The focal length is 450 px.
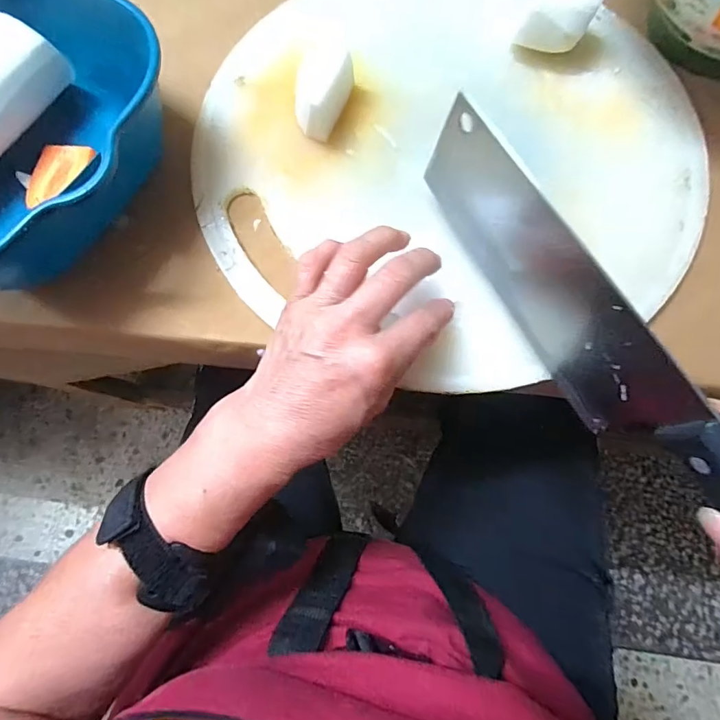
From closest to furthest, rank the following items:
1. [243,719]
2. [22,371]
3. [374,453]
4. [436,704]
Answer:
[243,719], [436,704], [22,371], [374,453]

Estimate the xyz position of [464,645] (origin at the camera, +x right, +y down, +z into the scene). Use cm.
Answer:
(6.0, 16.6, 29.0)

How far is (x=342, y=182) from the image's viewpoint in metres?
0.309

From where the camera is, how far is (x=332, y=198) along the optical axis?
12.03 inches

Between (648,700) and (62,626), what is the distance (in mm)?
1073

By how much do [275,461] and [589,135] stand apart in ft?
0.998

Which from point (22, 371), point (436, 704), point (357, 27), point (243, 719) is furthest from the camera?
point (22, 371)

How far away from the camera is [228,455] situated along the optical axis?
0.739 feet

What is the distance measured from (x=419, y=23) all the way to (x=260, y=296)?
0.846ft

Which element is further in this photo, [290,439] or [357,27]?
[357,27]

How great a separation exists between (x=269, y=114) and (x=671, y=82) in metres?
0.291

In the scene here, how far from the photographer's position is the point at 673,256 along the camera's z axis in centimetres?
29.8

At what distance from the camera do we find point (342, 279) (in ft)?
0.725

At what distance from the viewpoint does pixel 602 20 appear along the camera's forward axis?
1.116ft

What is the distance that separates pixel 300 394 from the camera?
8.66 inches

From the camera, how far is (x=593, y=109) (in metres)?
0.321

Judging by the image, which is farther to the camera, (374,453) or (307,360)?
(374,453)

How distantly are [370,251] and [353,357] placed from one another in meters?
0.056

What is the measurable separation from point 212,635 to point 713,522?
0.981 ft

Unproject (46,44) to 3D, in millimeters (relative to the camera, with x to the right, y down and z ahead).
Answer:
(-213, -214, 272)

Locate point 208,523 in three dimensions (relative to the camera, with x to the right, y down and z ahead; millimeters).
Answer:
(-75, 79, 225)

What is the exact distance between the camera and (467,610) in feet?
1.081

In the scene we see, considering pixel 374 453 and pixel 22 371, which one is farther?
pixel 374 453
